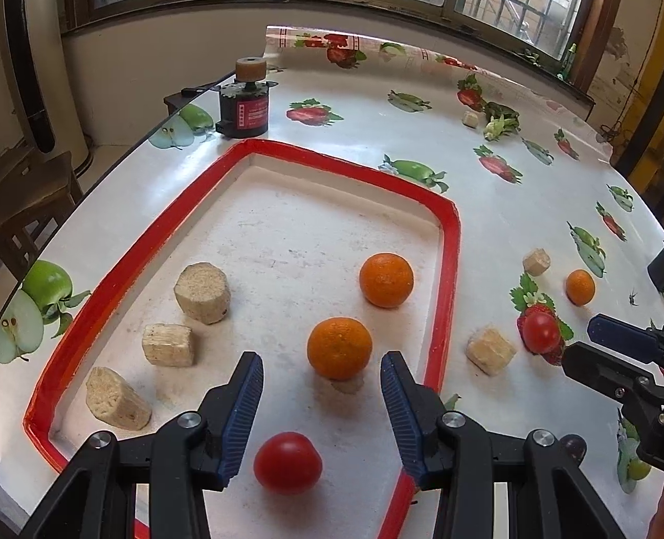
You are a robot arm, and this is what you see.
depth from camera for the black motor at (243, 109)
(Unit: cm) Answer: 30.3 centimetres
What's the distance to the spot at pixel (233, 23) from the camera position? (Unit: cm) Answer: 101.9 centimetres
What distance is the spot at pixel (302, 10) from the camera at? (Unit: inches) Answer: 38.1 inches
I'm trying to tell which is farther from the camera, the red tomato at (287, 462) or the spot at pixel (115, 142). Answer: The spot at pixel (115, 142)
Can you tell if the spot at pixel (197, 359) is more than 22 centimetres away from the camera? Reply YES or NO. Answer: NO
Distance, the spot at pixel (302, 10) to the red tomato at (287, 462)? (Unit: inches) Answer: 56.5 inches
